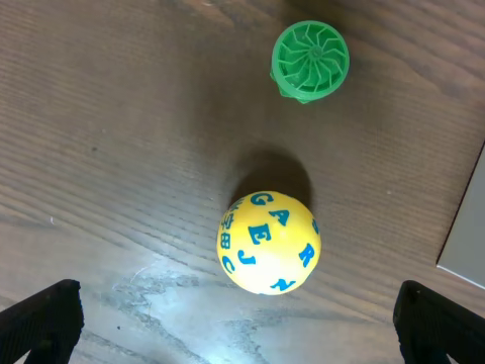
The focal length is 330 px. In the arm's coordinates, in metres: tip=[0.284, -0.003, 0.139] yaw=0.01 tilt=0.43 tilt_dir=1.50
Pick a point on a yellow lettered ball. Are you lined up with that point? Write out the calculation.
Yellow lettered ball: at (269, 243)
Spot straight below the gripper: (225, 235)
Error right in the picture ~ 0.025 m
Error up in the picture ~ -0.002 m
Picture right, in the arm's axes = (cos(yaw), sin(yaw)) = (cos(0.01), sin(0.01)) = (1.000, 0.010)
Picture up, in the arm's axes = (-sin(yaw), cos(yaw)) = (-0.010, 1.000)
Move = error right * picture right + error up * picture up = 0.025 * (1.000, 0.010) + (-0.002) * (-0.010, 1.000) = (0.025, -0.002) m
Target = tip + move = (0.284, -0.003) + (0.025, -0.002) = (0.309, -0.005) m
Length of the move = sqrt(0.025**2 + (-0.002)**2) = 0.025 m
Lined up (within 0.02 m)? 0.025 >= 0.02, so no
